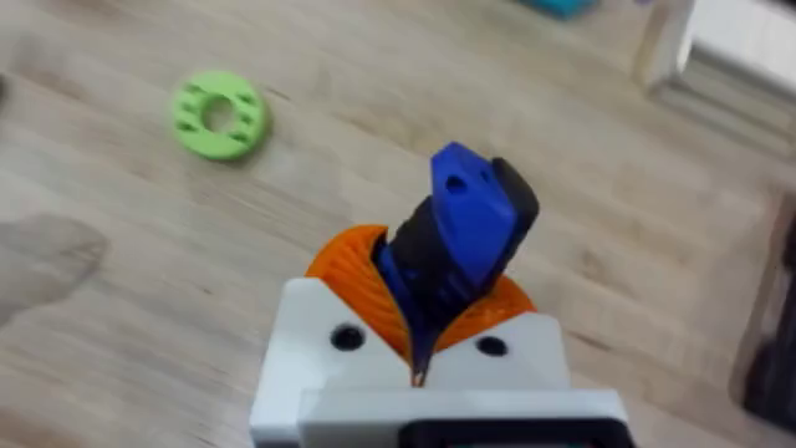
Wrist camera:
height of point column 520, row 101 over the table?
0.0 centimeters
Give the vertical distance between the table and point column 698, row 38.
5.9 centimeters
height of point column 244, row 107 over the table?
2.2 centimeters
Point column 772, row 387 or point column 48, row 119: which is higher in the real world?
point column 772, row 387
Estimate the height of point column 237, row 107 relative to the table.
2.2 centimeters
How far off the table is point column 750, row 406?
1.8 centimeters
